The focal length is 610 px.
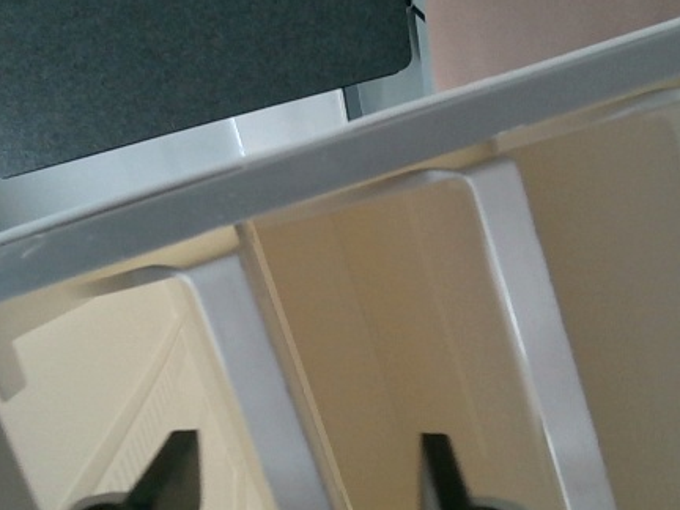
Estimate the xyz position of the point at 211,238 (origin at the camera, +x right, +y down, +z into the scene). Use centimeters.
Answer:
(-2.7, -0.3, 12.8)

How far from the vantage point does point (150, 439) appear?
0.25 m

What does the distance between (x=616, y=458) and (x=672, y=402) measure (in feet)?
0.11

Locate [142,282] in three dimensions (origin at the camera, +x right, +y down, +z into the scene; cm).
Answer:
(-4.2, 0.6, 13.0)

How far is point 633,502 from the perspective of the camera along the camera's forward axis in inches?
9.25

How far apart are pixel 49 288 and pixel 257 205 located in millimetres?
46

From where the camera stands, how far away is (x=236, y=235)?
0.13 meters

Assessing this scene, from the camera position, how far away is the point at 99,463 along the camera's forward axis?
19.1 centimetres

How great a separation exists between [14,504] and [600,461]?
0.14m

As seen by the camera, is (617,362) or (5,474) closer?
(5,474)

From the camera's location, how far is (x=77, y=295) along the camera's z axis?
0.457ft

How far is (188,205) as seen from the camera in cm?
12.4

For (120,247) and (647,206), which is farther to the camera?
(647,206)

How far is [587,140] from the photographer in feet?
0.65

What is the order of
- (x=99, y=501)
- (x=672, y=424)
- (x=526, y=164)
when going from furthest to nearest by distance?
(x=672, y=424) → (x=526, y=164) → (x=99, y=501)

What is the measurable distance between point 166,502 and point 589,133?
16.2 centimetres

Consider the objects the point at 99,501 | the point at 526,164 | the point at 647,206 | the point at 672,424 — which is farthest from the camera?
the point at 672,424

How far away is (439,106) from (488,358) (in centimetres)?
7.6

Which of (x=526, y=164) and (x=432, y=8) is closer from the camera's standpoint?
(x=526, y=164)

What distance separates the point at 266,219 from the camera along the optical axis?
0.438 ft

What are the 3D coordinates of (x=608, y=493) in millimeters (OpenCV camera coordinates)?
(68, 60, 152)

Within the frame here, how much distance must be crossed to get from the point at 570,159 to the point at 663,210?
0.107ft

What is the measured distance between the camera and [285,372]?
0.441 feet
